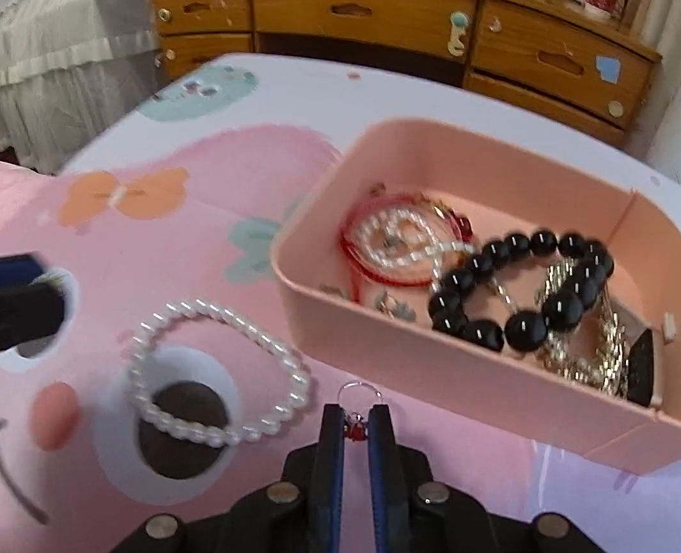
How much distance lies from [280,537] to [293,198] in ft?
0.59

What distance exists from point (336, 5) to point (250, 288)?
2.422ft

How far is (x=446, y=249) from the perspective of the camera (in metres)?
0.17

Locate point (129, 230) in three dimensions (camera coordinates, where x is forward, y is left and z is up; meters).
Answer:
(0.206, 0.124, 0.029)

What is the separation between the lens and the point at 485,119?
288 mm

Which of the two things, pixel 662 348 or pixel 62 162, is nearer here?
pixel 662 348

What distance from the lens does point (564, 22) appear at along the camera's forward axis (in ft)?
1.61

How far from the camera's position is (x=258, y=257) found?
0.19 metres

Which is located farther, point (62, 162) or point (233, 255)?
point (62, 162)

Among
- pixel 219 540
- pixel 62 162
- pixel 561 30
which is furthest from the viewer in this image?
pixel 62 162

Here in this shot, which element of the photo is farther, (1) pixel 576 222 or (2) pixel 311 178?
(2) pixel 311 178

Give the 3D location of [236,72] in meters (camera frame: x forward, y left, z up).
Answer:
(0.348, 0.105, 0.207)

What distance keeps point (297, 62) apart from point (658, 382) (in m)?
0.40

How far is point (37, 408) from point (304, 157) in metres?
0.21

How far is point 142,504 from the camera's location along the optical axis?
116 millimetres

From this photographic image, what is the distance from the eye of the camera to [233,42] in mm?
812

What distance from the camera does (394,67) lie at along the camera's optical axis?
72.6 cm

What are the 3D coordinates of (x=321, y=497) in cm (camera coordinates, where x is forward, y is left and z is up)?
(7.6, 0.4, -4.9)

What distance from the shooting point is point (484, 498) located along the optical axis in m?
0.12

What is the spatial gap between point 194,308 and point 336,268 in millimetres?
67

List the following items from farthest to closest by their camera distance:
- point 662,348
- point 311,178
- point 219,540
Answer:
point 311,178, point 662,348, point 219,540

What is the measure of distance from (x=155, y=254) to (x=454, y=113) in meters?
0.25

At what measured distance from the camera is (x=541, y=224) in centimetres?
20.3
